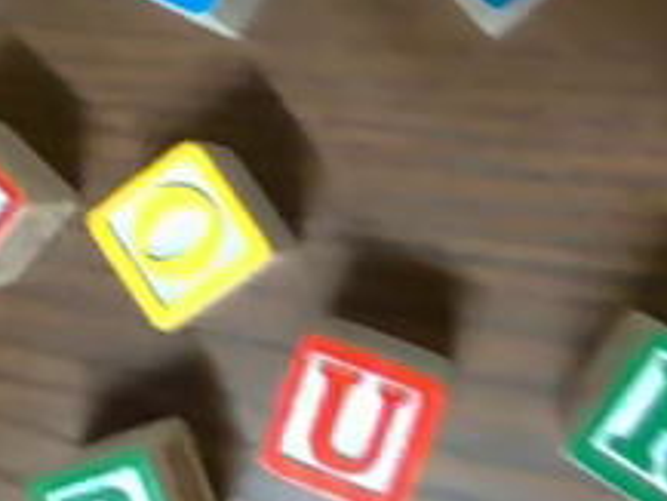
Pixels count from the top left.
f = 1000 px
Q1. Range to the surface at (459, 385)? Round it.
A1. Roughly 9 inches from the viewpoint.

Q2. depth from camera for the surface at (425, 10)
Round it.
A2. 9 inches from the camera.

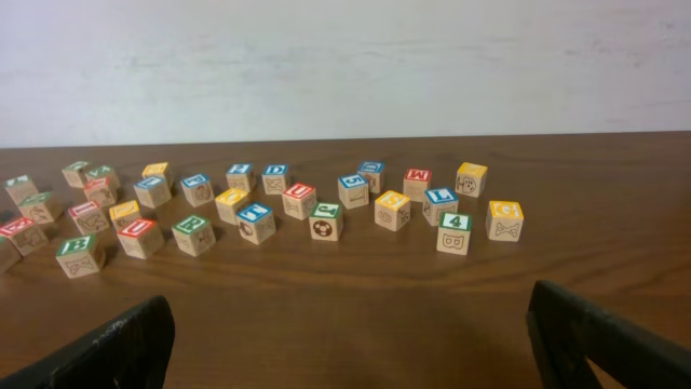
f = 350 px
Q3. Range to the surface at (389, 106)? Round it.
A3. Roughly 23 inches from the viewpoint.

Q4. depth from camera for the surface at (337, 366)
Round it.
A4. 10 inches from the camera.

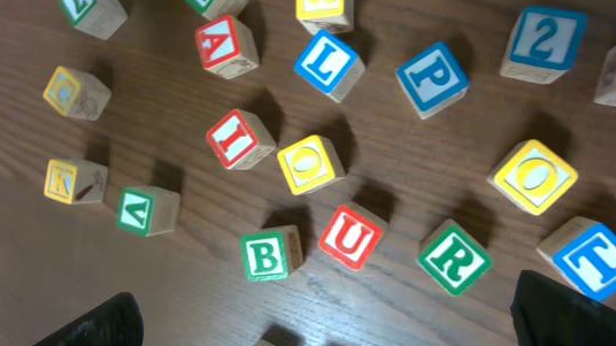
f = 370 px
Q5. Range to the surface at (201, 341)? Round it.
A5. Roughly 11 inches from the viewpoint.

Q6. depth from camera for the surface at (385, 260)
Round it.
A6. 10 inches from the camera.

